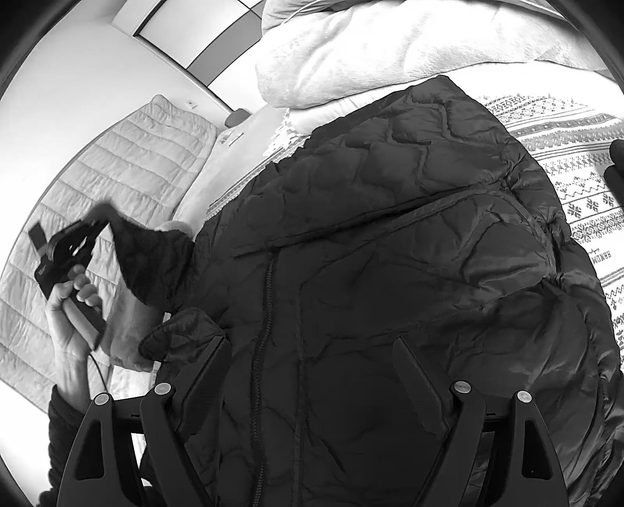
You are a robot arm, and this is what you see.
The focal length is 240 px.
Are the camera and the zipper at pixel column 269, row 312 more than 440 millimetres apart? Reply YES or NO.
NO
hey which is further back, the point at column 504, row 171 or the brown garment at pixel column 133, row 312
brown garment at pixel column 133, row 312
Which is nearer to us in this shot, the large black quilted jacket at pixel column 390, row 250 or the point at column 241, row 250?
large black quilted jacket at pixel column 390, row 250
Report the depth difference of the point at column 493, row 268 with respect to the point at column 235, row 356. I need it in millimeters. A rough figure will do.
-132
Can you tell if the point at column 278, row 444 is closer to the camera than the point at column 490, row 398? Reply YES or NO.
NO
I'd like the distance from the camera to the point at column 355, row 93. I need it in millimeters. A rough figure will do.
325
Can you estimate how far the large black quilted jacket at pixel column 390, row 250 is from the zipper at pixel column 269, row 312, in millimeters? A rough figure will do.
145
